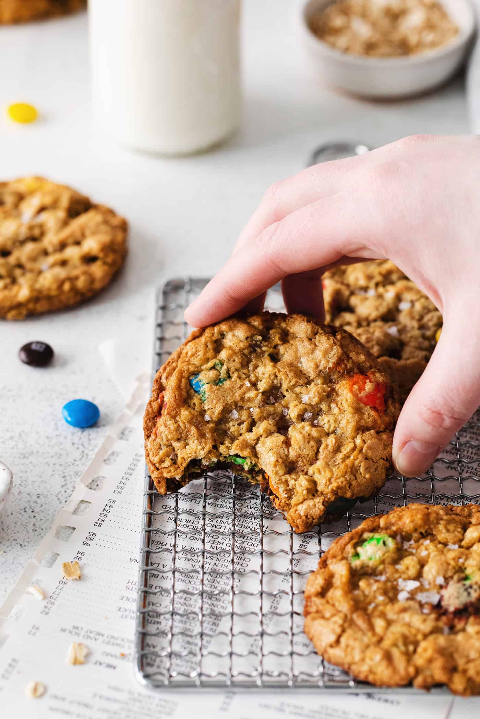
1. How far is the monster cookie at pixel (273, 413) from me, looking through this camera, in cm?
About 42.3 centimetres.
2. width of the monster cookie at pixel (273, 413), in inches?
About 3.4 inches.
